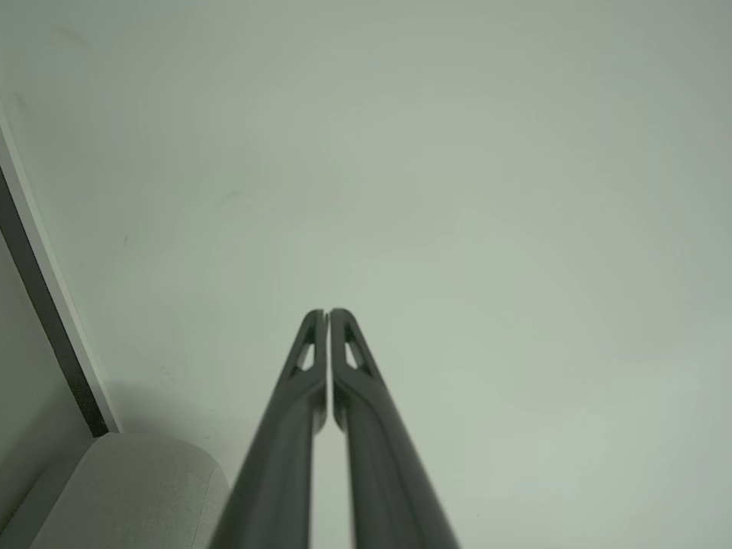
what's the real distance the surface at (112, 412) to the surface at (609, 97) 103.3cm
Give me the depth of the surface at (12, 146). 46.0cm
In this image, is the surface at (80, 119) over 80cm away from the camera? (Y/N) N
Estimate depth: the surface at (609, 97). 53.7cm
